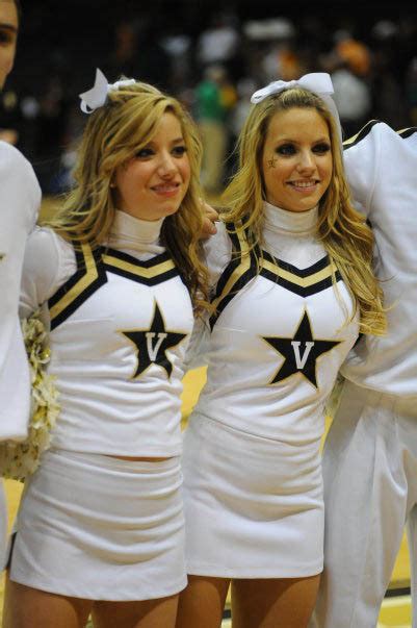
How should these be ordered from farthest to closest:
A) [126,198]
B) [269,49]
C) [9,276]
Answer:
[269,49] → [126,198] → [9,276]

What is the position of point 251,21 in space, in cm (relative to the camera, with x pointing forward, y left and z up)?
(2517, -56, 382)

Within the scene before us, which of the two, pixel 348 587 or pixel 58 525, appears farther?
pixel 348 587

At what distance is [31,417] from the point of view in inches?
163

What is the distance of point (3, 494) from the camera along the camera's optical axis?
3.86 metres

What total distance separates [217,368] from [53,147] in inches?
569

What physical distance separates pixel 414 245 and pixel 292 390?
1.64 feet

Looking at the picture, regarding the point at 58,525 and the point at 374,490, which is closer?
the point at 58,525

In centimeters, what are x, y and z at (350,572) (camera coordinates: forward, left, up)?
(499, -37, -67)

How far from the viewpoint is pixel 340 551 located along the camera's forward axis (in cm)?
499

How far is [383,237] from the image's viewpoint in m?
5.00

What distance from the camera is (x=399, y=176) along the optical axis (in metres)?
4.97

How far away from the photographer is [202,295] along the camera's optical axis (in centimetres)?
475

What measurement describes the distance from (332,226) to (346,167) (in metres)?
0.24

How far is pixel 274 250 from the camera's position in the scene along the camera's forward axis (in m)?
4.90

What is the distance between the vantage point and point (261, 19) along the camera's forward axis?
25408 millimetres

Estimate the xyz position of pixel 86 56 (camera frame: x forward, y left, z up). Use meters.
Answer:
(24.88, 1.57, 3.32)

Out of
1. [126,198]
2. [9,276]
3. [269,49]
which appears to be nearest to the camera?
[9,276]

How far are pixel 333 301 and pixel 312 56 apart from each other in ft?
54.1

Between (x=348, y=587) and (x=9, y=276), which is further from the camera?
(x=348, y=587)

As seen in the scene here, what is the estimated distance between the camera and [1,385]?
3.74 metres

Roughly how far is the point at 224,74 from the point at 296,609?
53.7ft

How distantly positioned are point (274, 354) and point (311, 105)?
0.66 metres
